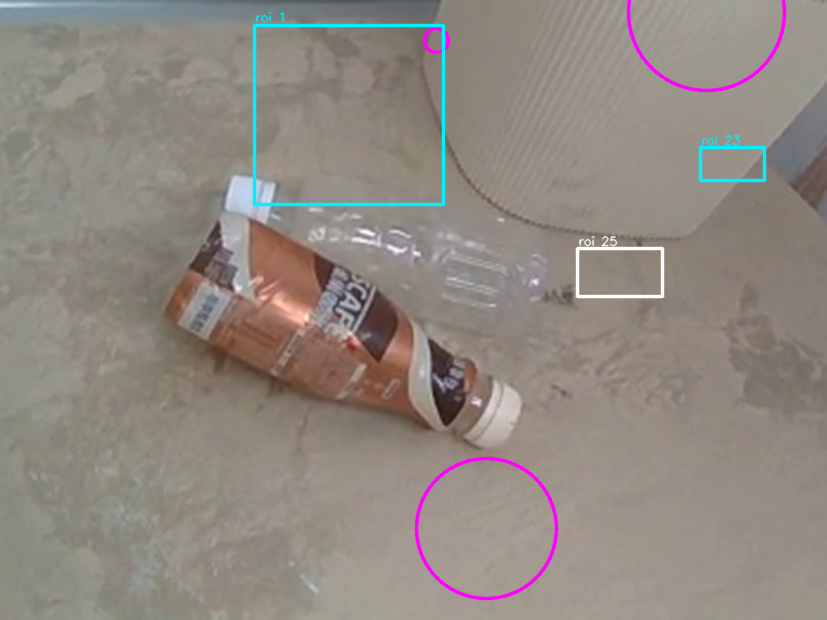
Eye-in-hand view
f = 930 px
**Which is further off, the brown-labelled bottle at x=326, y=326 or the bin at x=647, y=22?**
bin

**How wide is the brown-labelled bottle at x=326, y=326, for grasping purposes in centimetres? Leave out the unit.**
5.4

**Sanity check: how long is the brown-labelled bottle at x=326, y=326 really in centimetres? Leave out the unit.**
16.0

